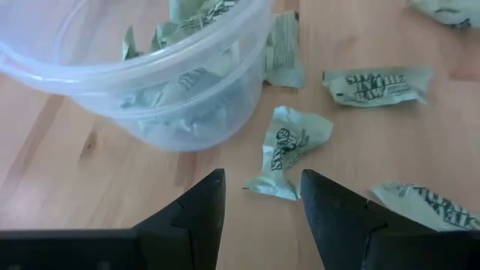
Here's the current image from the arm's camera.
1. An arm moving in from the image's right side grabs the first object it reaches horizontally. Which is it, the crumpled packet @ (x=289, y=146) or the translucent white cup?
the crumpled packet
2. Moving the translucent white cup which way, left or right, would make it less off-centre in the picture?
right
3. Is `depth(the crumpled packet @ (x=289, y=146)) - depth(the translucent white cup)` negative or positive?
positive
